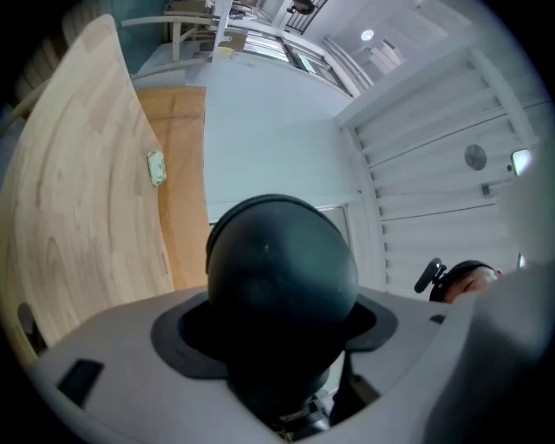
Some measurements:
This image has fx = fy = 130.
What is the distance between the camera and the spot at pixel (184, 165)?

66.6 cm.

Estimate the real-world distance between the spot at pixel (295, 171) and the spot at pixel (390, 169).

127.9 cm.

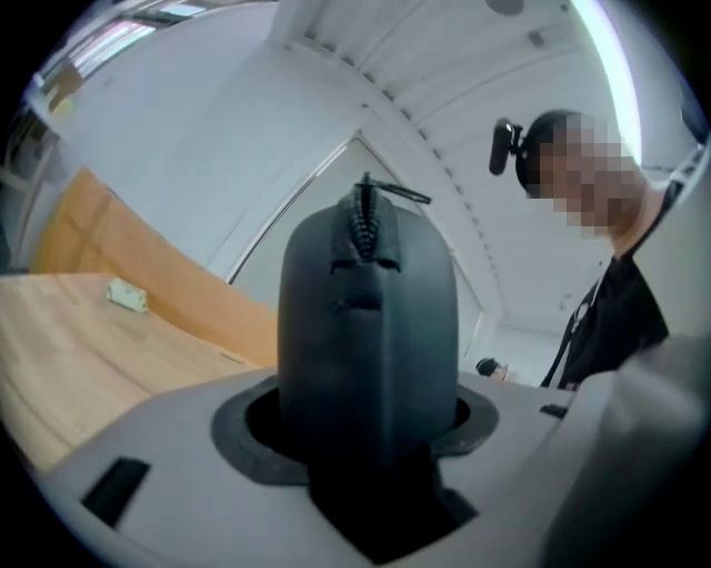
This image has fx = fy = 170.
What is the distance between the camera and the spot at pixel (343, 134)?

95.0 cm.

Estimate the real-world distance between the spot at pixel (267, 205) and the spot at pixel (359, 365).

90.7 cm.

